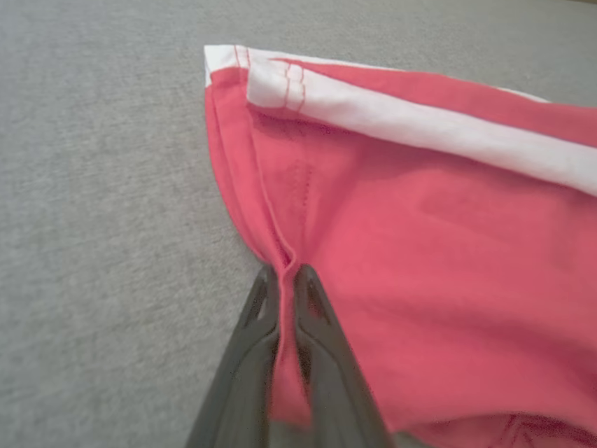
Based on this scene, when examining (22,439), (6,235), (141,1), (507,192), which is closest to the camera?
(22,439)

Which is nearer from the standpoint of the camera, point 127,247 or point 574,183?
point 127,247

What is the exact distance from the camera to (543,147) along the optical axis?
13.4 centimetres

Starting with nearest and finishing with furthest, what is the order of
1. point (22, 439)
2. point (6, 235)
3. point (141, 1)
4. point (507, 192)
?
point (22, 439), point (6, 235), point (507, 192), point (141, 1)

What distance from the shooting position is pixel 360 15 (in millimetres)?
217

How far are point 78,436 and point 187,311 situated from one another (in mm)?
40

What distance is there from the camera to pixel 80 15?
0.539 feet

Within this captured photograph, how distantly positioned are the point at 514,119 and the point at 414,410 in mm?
124

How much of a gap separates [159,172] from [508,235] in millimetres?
124

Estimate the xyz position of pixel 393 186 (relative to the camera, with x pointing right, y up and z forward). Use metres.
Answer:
(0.034, 0.013, 0.124)

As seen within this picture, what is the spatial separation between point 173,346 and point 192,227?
38 mm

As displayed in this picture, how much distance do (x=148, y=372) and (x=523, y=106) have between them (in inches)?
6.74

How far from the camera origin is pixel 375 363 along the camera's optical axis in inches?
3.50

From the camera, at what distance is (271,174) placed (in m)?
0.112

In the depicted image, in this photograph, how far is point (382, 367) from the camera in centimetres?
8.8

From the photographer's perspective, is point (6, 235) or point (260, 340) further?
point (6, 235)

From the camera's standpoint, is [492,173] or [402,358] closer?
[402,358]

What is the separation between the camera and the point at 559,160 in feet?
0.436

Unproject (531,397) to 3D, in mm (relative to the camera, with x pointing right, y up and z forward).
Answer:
(60, -45, 86)

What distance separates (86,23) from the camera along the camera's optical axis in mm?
161

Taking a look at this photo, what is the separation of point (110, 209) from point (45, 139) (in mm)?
40

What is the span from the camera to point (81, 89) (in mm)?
135

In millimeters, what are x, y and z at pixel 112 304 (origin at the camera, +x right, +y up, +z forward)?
(-53, -23, 93)
